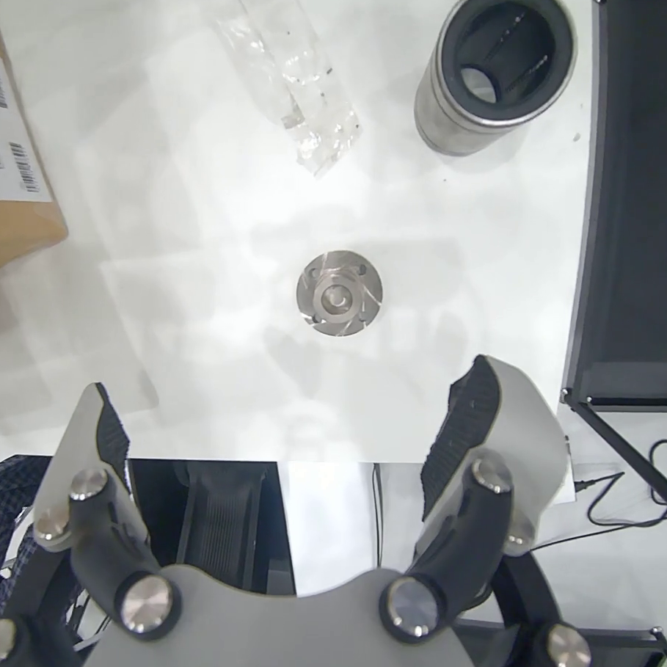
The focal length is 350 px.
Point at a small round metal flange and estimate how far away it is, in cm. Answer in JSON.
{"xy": [339, 293], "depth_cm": 23.4}
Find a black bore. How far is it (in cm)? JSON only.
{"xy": [492, 71], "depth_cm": 16.7}
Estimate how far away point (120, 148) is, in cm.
23.1
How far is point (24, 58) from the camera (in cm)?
22.0
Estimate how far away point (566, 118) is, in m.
0.171
